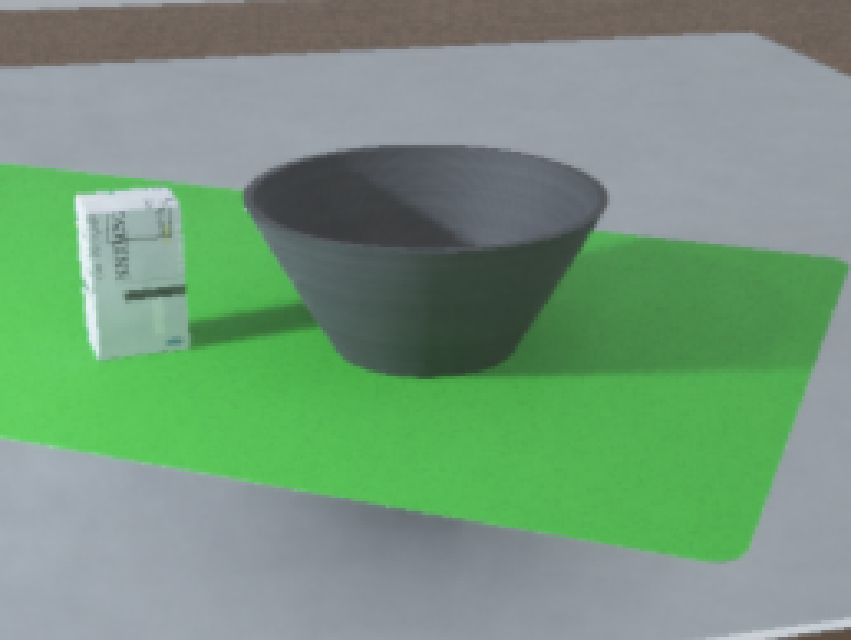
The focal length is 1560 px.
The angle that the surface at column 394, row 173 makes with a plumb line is 27°.
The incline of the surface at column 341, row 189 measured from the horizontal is 62°.
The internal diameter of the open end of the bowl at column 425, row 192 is 16.1 cm.
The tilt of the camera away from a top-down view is 69°.
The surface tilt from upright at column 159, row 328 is 0°.
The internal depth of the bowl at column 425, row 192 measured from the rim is 7.2 cm.
